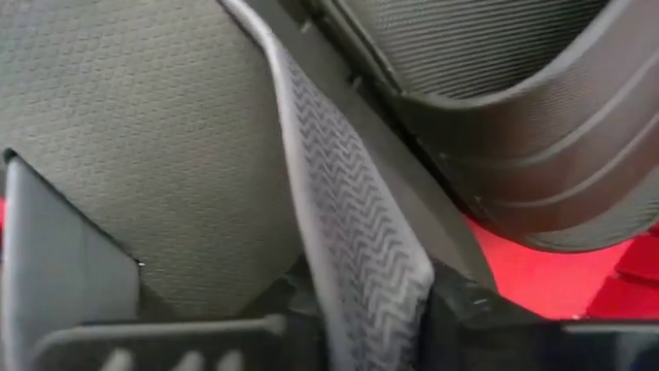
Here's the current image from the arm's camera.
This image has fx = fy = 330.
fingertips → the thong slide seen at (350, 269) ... 42 mm.
